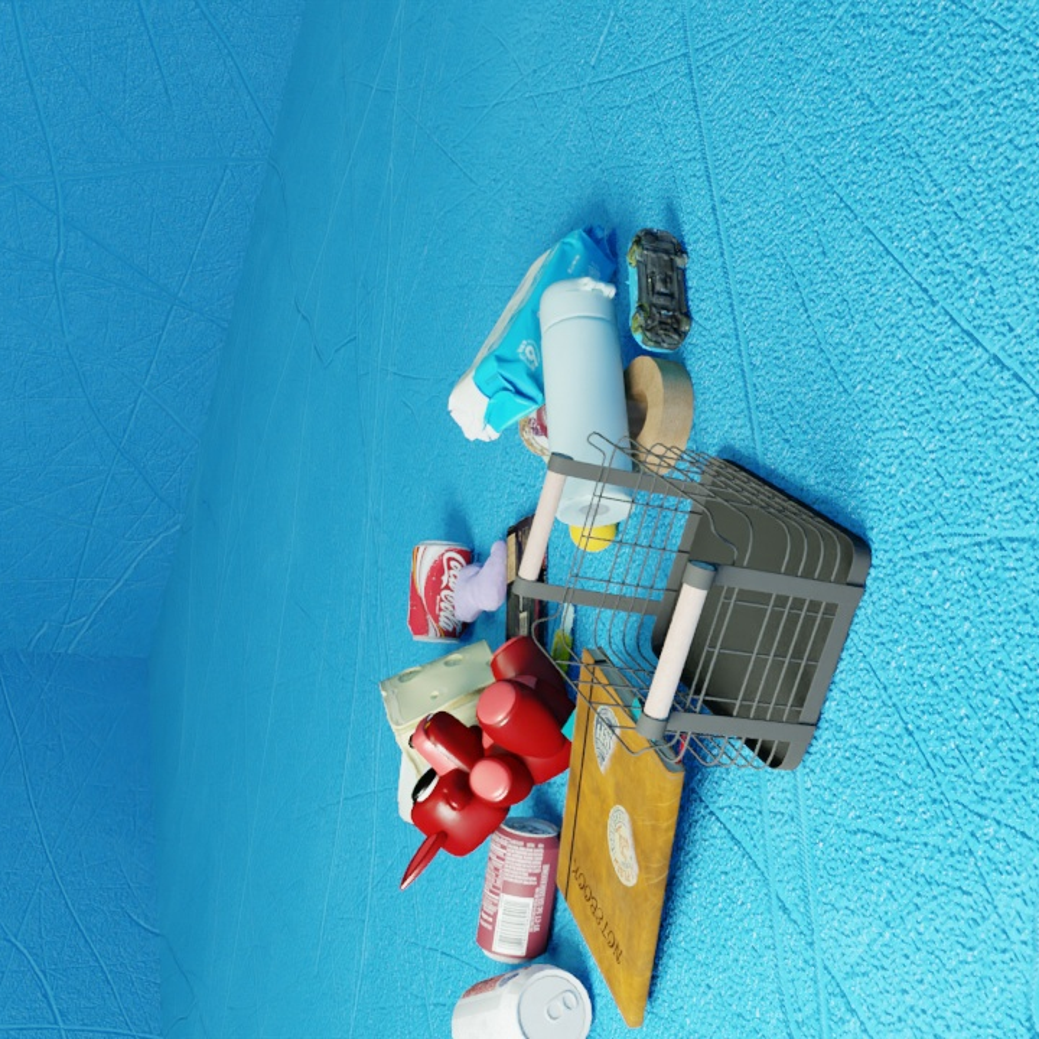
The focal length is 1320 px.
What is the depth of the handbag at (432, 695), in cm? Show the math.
Opposite edges: (387, 721), (493, 679)
Physical size across the view: about 10.9 cm
Size in the image = sqrt((493 - 387)^2 + (721 - 679)^2) = 114 px
Distance = focal length * physical size / size in the image = 1320 * 10.9 / 114 = 126.2 cm
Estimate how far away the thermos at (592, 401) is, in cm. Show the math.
Opposite edges: (573, 278), (596, 526)
Physical size across the view: about 20.1 cm
Size in the image = sqrt((596 - 573)^2 + (526 - 278)^2) = 249 px
Distance = focal length * physical size / size in the image = 1320 * 20.1 / 249 = 106.6 cm
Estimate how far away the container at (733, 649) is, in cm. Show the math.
Opposite edges: (514, 584), (827, 692)
Physical size across the view: about 22.1 cm
Size in the image = sqrt((827 - 514)^2 + (692 - 584)^2) = 331 px
Distance = focal length * physical size / size in the image = 1320 * 22.1 / 331 = 88.1 cm
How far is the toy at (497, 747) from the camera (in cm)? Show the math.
Opposite edges: (531, 638), (401, 889)
Physical size across the view: about 24.1 cm
Size in the image = sqrt((531 - 401)^2 + (889 - 638)^2) = 283 px
Distance = focal length * physical size / size in the image = 1320 * 24.1 / 283 = 112.4 cm
